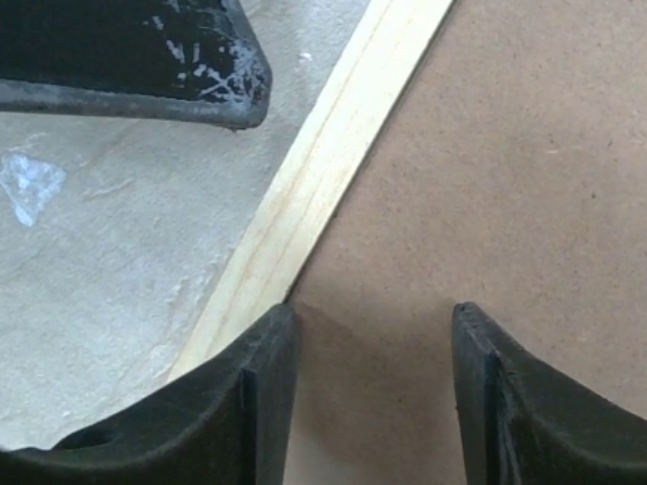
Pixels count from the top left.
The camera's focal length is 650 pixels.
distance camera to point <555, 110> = 141 mm
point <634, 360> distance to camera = 148 mm
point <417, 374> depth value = 155 mm
